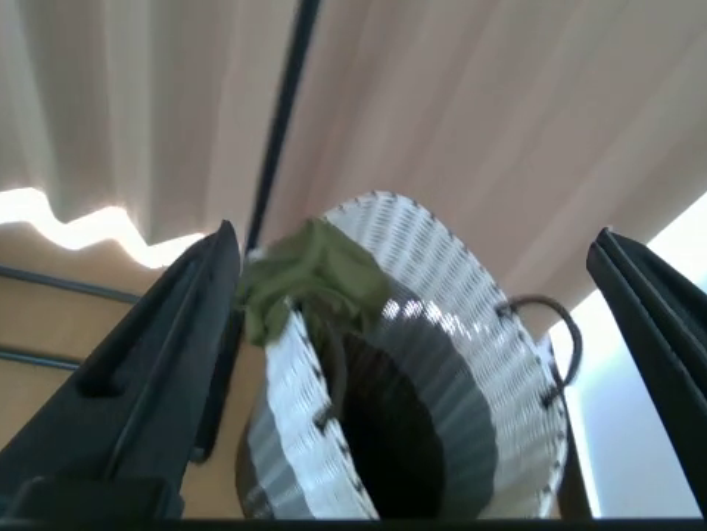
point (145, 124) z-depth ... 96.2 cm
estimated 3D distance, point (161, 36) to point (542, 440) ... 87.9 cm
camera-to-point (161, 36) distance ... 83.2 cm
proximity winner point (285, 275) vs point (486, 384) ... Point (285, 275)
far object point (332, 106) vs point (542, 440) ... Point (332, 106)
